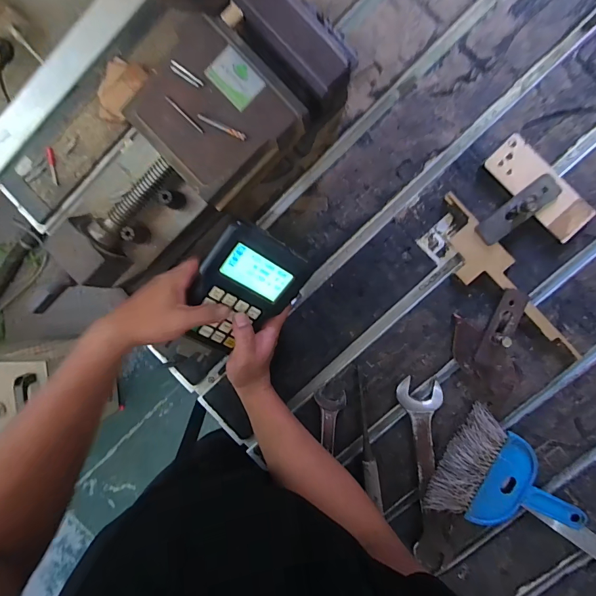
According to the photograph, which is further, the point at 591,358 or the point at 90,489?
the point at 90,489

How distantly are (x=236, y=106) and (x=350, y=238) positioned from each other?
201 millimetres

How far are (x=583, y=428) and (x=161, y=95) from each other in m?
0.617

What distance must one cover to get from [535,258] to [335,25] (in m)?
0.366

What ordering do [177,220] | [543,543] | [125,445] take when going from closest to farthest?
[177,220] → [543,543] → [125,445]

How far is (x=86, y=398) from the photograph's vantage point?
332mm

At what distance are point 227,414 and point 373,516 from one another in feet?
0.729

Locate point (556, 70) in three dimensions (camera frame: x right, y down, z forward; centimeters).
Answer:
(29.7, -26.1, 42.8)

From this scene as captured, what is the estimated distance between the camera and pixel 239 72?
0.358 m

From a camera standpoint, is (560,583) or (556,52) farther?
(560,583)

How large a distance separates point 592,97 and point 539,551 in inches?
22.01

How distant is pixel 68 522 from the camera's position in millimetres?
1328

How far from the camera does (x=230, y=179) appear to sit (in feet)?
1.235

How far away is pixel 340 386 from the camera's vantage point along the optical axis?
486mm

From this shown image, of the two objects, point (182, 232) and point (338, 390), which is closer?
point (182, 232)

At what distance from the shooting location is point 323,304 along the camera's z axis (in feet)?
1.568

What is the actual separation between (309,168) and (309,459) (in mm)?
349

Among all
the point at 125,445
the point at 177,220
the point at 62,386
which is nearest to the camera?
the point at 62,386

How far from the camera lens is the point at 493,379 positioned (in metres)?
0.462

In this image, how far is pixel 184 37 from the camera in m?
0.361

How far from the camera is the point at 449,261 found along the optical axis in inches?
18.68

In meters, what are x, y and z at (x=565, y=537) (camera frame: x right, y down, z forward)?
(0.340, 0.305, 0.474)

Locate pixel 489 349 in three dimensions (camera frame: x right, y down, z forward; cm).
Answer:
(23.3, 6.2, 45.1)
